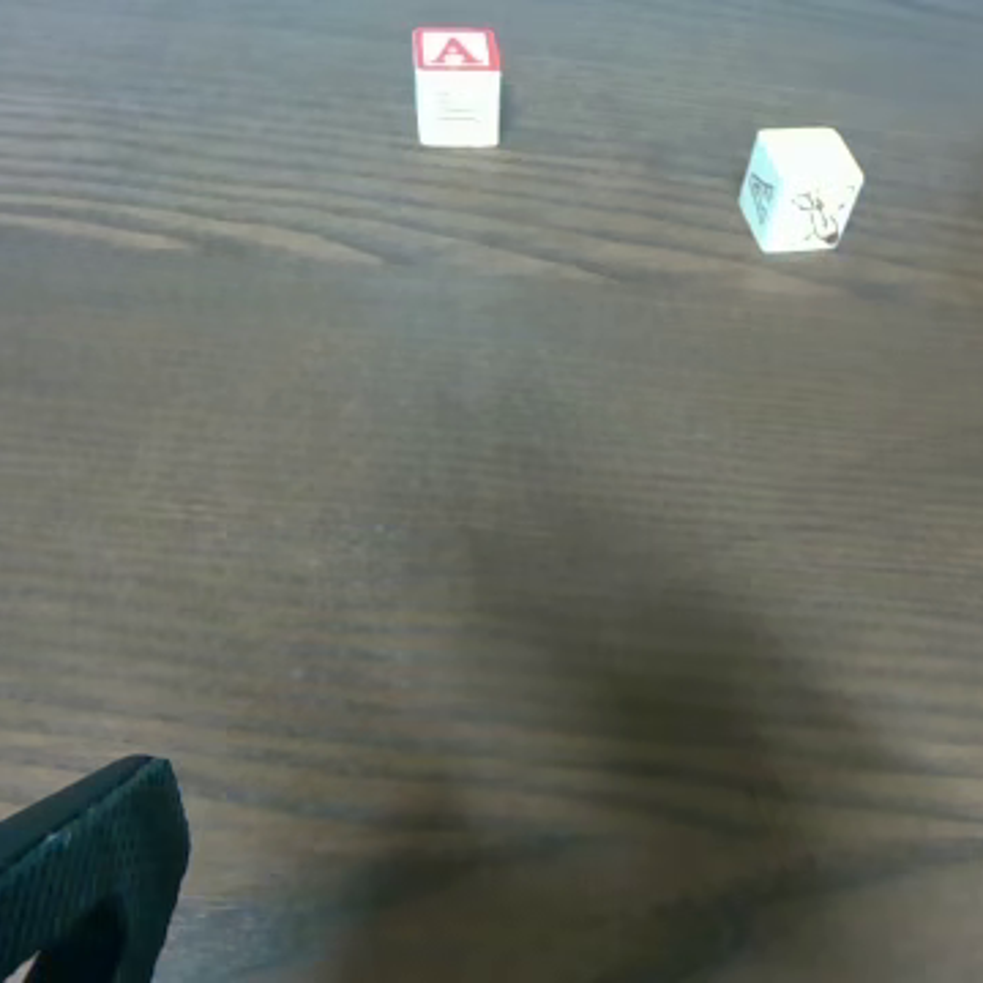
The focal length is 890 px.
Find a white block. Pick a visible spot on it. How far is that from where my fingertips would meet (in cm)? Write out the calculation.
Where the fingertips would meet: at (574, 807), depth ~ 9.5 cm
White block: at (804, 176), depth ~ 29.6 cm
Forward = object depth - fingertip depth = 29.6 - 9.5 = 20.1 cm
Right of the fingertips ~ 7.5 cm
Down from the fingertips ~ -14.0 cm
Total distance = sqrt(forward**2 + right**2 + down**2) = sqrt(20.1**2 + 7.5**2 + (-14.0)**2) = 25.6 cm
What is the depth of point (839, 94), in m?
0.384
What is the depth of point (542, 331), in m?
0.282
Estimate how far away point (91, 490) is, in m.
0.231
